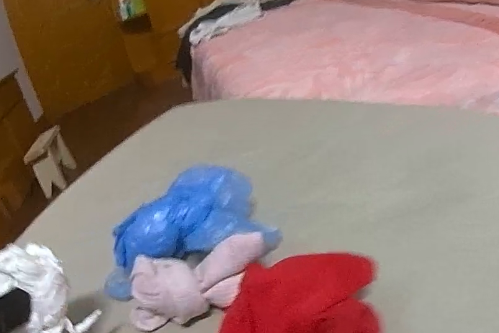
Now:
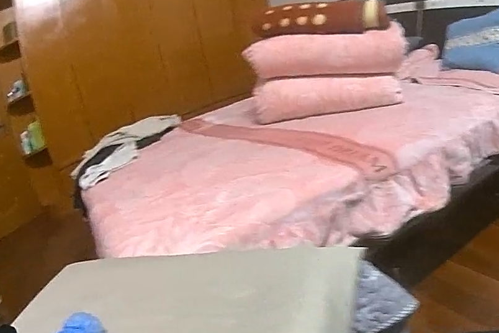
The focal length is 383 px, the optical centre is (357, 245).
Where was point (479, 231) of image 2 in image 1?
out of view
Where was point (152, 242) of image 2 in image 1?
[311, 91]
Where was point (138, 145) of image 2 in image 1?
[263, 7]
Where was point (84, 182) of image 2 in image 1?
[195, 37]
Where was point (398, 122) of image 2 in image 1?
out of view
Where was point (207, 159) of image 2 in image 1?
[363, 21]
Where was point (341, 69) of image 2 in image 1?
out of view
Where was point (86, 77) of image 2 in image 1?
out of view
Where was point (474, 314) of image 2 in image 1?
out of view
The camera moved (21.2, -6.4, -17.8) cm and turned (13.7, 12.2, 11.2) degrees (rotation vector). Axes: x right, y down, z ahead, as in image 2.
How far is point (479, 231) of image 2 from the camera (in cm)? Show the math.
Match in image 1: out of view, so can't triangulate
Depth ≈ 136.9 cm
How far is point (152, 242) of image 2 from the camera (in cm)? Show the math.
Match in image 1: (311, 91)
Lens distortion: too large to triangulate
Depth ≈ 72.4 cm
